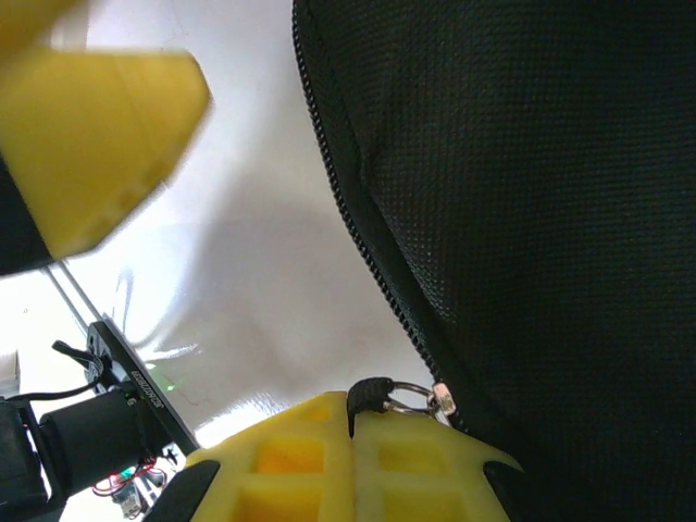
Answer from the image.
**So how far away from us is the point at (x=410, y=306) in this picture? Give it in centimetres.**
7.9cm

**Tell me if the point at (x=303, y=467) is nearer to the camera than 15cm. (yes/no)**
Yes

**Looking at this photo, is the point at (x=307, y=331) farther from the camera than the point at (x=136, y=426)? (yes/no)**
No

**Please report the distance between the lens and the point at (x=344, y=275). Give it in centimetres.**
19.9cm

